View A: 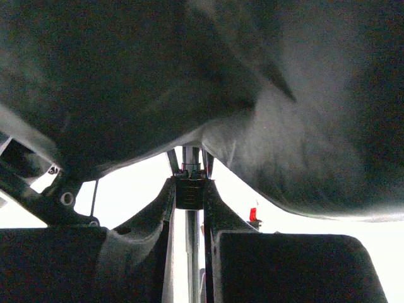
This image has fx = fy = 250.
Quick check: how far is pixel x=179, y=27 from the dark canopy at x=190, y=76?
Straight-line distance, pixel x=179, y=27 to the dark canopy at x=190, y=76: 21 mm.
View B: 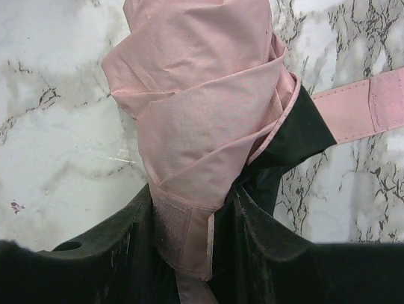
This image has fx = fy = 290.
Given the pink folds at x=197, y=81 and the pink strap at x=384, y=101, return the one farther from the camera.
In terms of distance to the camera, between the pink folds at x=197, y=81 and the pink strap at x=384, y=101 the larger belongs to the pink strap.
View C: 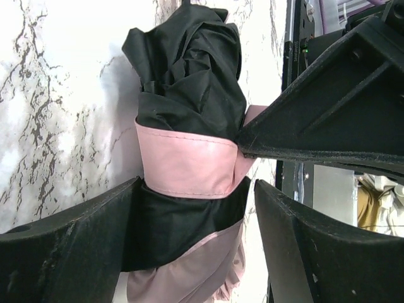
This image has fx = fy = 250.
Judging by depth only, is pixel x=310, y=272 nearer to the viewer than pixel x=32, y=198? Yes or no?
yes
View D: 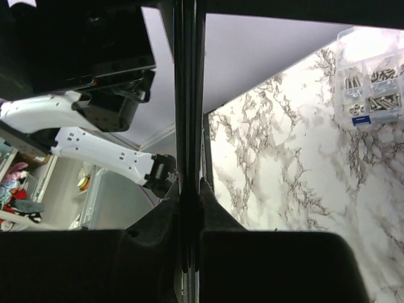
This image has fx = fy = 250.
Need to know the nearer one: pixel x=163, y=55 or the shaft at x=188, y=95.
Weighing pixel x=163, y=55 against the shaft at x=188, y=95 for camera distance, the nearer is the shaft at x=188, y=95.
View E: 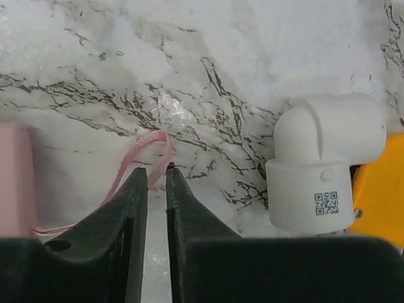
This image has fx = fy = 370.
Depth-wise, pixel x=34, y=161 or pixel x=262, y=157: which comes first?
Of pixel x=34, y=161 and pixel x=262, y=157, the camera is closer to pixel x=34, y=161.
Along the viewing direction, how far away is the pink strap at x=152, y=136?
The pink strap at x=152, y=136 is at a depth of 175 mm.
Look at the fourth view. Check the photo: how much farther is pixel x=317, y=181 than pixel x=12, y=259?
Relative to pixel x=12, y=259, pixel x=317, y=181 is further back by 427 mm.
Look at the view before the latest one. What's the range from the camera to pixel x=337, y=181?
The range from the camera to pixel x=337, y=181 is 436 mm.
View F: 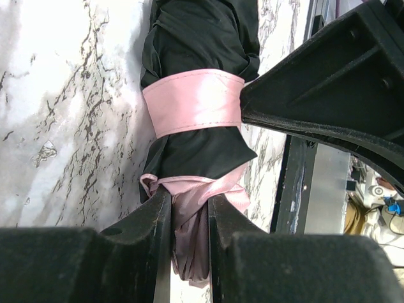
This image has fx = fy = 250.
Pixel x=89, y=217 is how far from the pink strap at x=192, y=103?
The distance from the pink strap at x=192, y=103 to pixel x=89, y=217 is 79 mm.
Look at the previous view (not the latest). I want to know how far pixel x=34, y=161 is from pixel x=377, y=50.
Pixel x=377, y=50 lies at a distance from pixel x=34, y=161 of about 184 mm.
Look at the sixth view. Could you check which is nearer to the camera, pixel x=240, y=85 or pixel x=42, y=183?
Comparing how far pixel x=240, y=85 and pixel x=42, y=183 are from the camera, the nearer is pixel x=42, y=183.
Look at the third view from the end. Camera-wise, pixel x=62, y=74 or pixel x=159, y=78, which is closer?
Between pixel x=62, y=74 and pixel x=159, y=78, the one more in the foreground is pixel x=62, y=74.
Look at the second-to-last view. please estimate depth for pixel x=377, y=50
Pixel x=377, y=50 appears at a camera distance of 197 mm.
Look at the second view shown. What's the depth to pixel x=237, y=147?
The camera is separated from pixel x=237, y=147 by 108 mm.
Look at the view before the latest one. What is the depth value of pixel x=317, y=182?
The depth of pixel x=317, y=182 is 162 mm.
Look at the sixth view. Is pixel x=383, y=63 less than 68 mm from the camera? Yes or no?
no
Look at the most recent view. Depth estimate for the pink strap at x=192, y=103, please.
Measured from the camera, the pink strap at x=192, y=103 is 126 mm away.
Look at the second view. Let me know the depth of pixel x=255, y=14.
Looking through the camera, pixel x=255, y=14 is about 95 mm away.
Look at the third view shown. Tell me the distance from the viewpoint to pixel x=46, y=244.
The camera sees pixel x=46, y=244 at a depth of 65 mm.
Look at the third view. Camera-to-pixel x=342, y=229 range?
Judging by eye, pixel x=342, y=229 is 74 mm from the camera.
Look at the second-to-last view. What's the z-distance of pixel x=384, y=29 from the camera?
Pixel x=384, y=29 appears at a camera distance of 197 mm.
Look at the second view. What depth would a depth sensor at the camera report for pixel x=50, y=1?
Pixel x=50, y=1 has a depth from the camera of 156 mm.
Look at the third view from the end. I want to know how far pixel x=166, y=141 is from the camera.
The image puts pixel x=166, y=141 at a depth of 832 mm.
